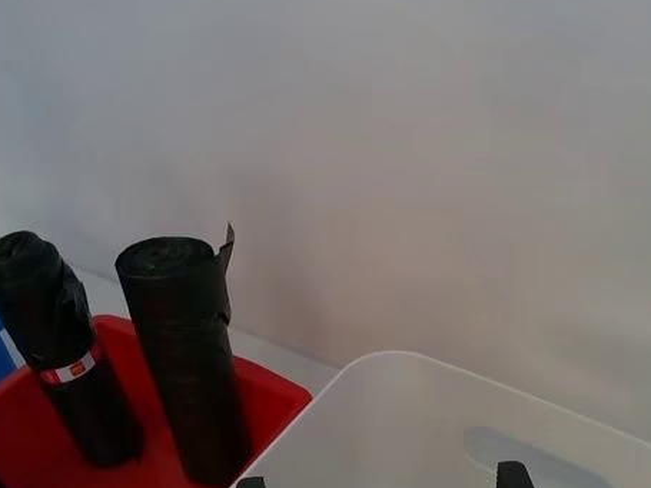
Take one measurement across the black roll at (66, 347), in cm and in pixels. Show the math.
True size ≈ 3.9 cm
Endpoints: (33, 368), (94, 332)
Size in pixels = √((94 - 33)² + (368 - 332)²) = 71 px
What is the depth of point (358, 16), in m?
0.28
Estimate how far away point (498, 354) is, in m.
0.36
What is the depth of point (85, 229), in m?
0.51
